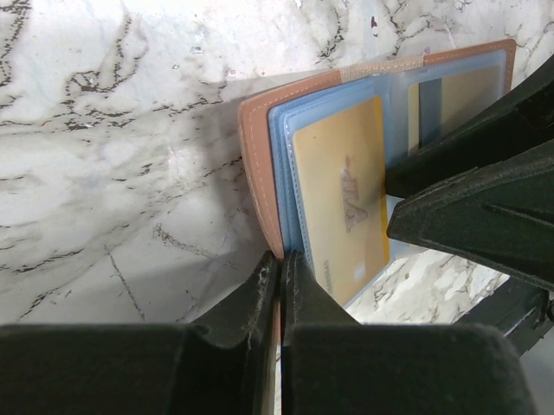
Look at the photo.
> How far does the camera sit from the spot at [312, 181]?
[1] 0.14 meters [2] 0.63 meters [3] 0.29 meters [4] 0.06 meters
1
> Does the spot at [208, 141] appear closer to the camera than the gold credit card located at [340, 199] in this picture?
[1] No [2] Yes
2
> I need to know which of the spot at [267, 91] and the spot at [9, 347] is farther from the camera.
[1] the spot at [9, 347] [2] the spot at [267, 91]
2
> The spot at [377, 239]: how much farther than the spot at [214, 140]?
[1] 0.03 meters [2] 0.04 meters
2
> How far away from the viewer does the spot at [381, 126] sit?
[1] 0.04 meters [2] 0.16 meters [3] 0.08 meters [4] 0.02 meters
2
